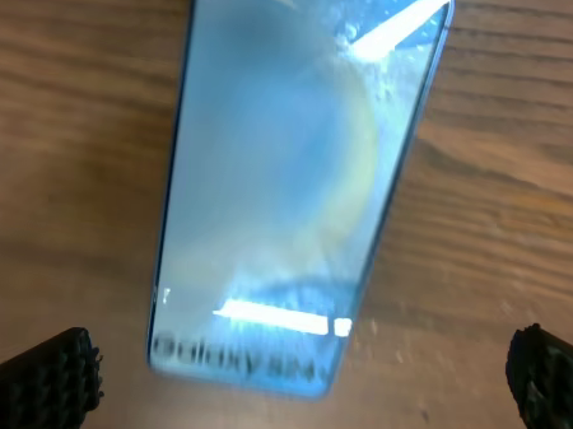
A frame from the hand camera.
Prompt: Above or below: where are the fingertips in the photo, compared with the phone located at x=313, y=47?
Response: below

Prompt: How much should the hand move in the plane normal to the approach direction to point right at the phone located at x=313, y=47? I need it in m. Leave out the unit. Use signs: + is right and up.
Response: [0.007, 0.060]

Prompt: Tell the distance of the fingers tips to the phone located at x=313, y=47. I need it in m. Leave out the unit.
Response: 0.086

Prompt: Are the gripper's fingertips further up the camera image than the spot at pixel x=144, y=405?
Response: yes

